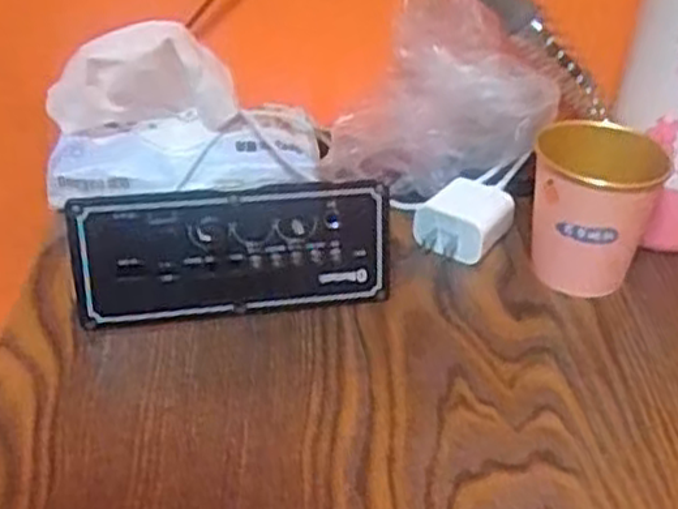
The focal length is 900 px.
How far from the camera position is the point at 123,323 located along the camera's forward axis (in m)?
0.438

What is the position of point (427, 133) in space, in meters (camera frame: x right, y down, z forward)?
(0.048, -0.066, 0.491)

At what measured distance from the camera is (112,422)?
15.34 inches

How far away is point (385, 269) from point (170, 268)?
4.08 inches

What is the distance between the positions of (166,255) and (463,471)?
0.557 ft

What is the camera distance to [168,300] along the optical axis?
43.7 centimetres

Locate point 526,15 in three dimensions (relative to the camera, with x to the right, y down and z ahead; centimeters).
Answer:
(10.0, -12.8, 48.0)

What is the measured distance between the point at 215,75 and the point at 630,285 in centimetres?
24.4

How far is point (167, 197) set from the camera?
0.421 metres

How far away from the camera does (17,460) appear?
37.2cm

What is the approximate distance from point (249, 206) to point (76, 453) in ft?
0.441

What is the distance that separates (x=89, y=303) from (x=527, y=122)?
0.252 metres

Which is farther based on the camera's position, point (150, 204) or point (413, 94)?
point (413, 94)

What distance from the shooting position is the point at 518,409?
1.305 ft

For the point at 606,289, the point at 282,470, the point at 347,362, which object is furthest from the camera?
the point at 606,289

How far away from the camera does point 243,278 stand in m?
0.436

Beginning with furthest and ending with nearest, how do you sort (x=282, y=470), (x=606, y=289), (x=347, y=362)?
(x=606, y=289), (x=347, y=362), (x=282, y=470)

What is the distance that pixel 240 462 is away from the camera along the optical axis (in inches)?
14.41

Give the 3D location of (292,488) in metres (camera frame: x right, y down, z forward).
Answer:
(-0.018, 0.092, 0.354)

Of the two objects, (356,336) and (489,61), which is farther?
(489,61)

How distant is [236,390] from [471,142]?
0.196 metres

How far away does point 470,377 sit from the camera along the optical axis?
412 mm

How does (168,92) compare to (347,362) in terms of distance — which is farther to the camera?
(168,92)
